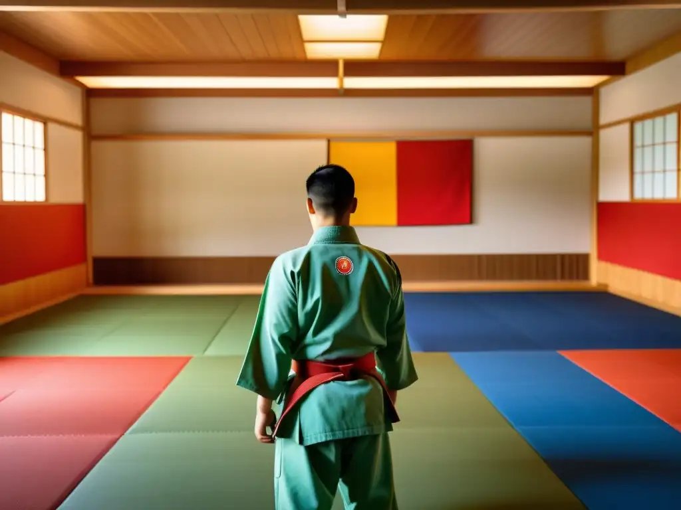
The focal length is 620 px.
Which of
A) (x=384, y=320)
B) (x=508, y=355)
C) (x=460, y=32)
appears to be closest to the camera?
(x=384, y=320)

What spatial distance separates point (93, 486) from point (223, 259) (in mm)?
5629

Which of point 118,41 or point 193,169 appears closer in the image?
point 118,41

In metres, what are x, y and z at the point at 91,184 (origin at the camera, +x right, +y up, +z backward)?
(-3.09, 0.87, -7.74)

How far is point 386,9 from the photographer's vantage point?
14.0 feet

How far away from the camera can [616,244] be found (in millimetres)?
7293

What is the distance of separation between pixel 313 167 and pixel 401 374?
6.34 metres

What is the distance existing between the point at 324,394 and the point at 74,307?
5.45m

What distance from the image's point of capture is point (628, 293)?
692 centimetres

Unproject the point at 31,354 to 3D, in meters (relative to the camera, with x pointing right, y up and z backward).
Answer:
(-2.18, -0.70, -4.39)

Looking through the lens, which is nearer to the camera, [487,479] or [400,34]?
[487,479]

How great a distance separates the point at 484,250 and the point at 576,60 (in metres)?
2.48

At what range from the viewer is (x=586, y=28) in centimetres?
561

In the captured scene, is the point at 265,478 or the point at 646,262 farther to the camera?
the point at 646,262

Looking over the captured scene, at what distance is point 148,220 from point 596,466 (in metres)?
6.44

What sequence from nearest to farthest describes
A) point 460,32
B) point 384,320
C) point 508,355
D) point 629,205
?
point 384,320 → point 508,355 → point 460,32 → point 629,205

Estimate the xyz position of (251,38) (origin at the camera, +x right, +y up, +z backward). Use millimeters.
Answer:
(-844, 2065, -5930)

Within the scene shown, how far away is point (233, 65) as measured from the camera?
7.03 m

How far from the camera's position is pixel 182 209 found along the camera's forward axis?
7828 mm

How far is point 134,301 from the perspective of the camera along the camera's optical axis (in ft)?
22.1

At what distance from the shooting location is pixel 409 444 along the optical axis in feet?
9.14

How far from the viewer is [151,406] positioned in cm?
330

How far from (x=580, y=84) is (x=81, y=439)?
23.0 feet
